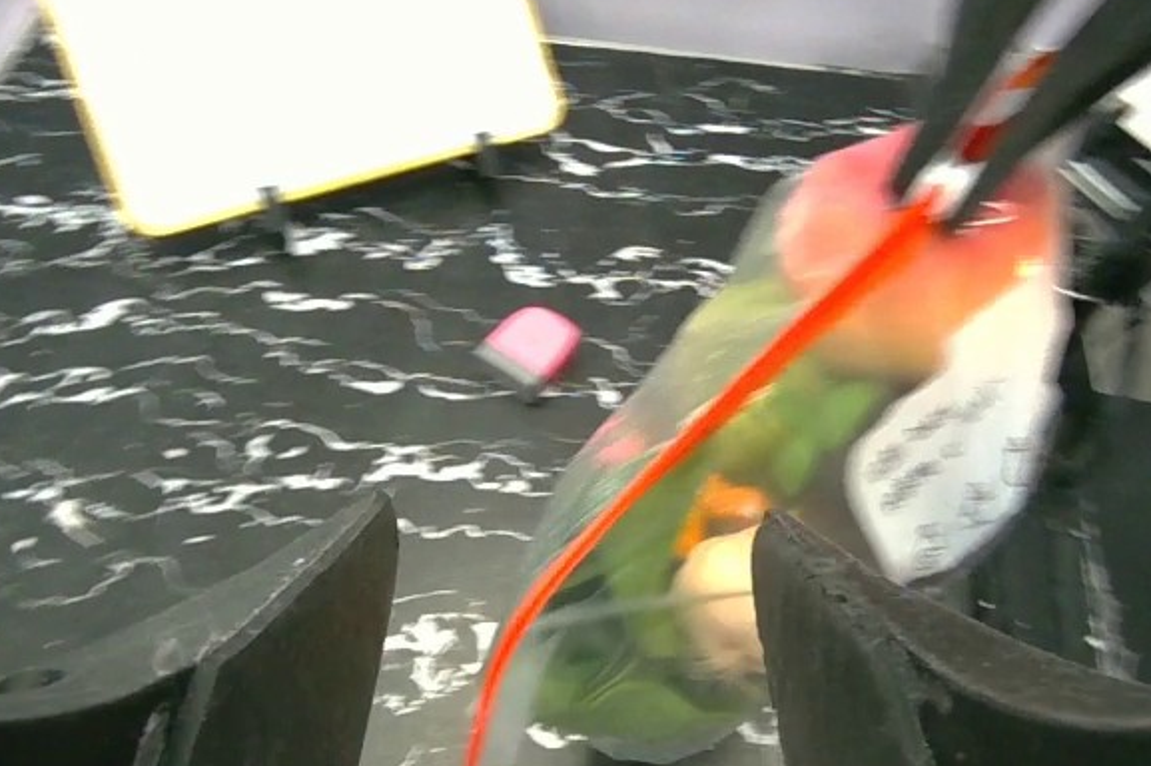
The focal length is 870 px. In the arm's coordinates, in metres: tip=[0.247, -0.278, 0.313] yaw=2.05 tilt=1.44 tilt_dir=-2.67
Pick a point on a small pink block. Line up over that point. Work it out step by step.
Small pink block: pixel (529, 346)
Where the gripper would land: (557, 671)
Offset right in the picture ~ -0.016 m
Offset up in the picture ~ 0.253 m
Picture right, in the arm's axes = (cos(yaw), sin(yaw)) = (cos(2.05), sin(2.05)) = (-0.461, 0.887)
Picture up, in the arm's axes = (-sin(yaw), cos(yaw)) = (-0.887, -0.461)
Move = offset right * picture right + offset up * picture up = -0.016 * (-0.461, 0.887) + 0.253 * (-0.887, -0.461) = (-0.217, -0.131) m
Target = tip + move = (0.247, -0.278) + (-0.217, -0.131) = (0.030, -0.409) m
Length of the move = sqrt((-0.217)**2 + (-0.131)**2) = 0.253 m
Lined up already (within 0.02 m)? 0.253 >= 0.02, so no
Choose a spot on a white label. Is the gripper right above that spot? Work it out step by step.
White label: pixel (940, 469)
Where the gripper would land: (557, 671)
Offset right in the picture ~ 0.096 m
Offset up in the picture ~ 0.045 m
Picture right, in the arm's axes = (cos(yaw), sin(yaw)) = (cos(2.05), sin(2.05)) = (-0.461, 0.887)
Picture up, in the arm's axes = (-sin(yaw), cos(yaw)) = (-0.887, -0.461)
Move = offset right * picture right + offset up * picture up = 0.096 * (-0.461, 0.887) + 0.045 * (-0.887, -0.461) = (-0.084, 0.064) m
Target = tip + move = (0.247, -0.278) + (-0.084, 0.064) = (0.163, -0.214) m
Length of the move = sqrt((-0.084)**2 + 0.064**2) = 0.106 m
Lined up (within 0.02 m)? 0.106 >= 0.02, so no
